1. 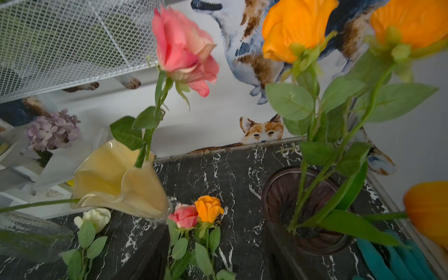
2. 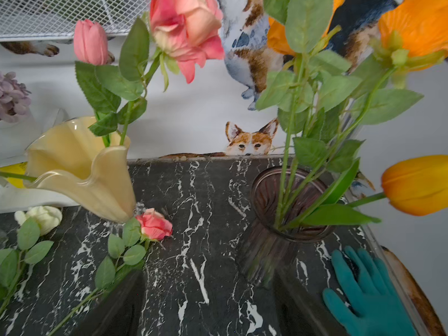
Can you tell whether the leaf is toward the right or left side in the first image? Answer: left
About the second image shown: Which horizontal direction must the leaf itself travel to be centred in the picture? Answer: right
